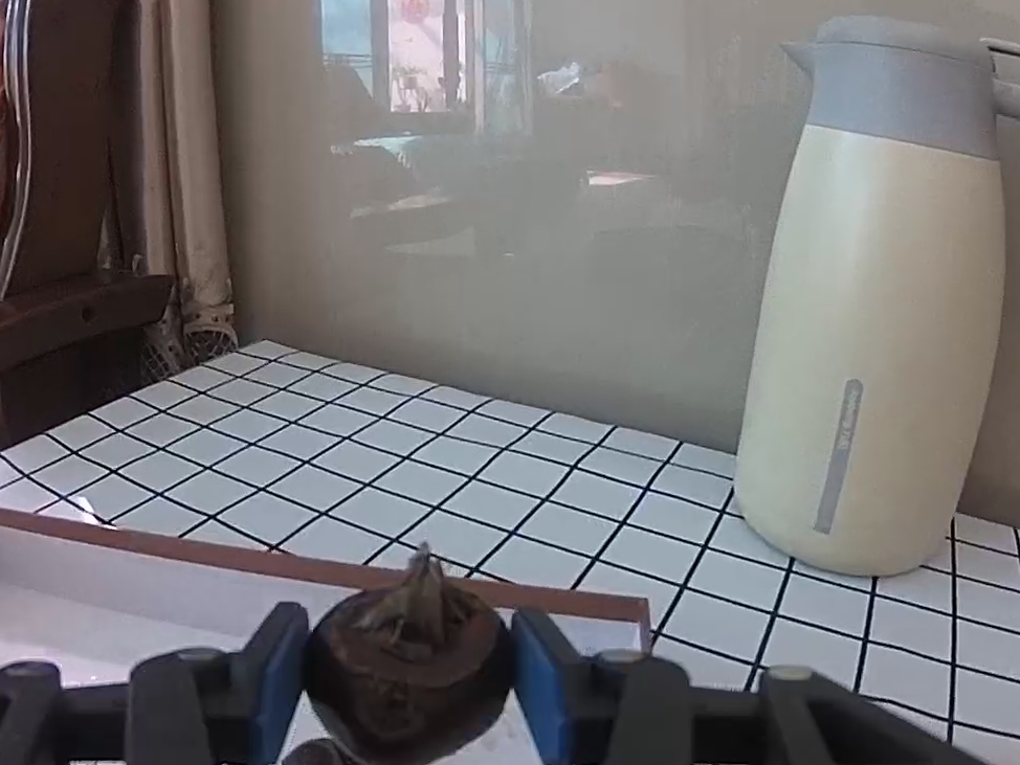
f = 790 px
In the real world, how wide is the dark fruit at (404, 668)? A rough figure will do.

35 mm

How far back from the lens is the cream thermos jug at (887, 266)? A rough figure will do.

296 mm

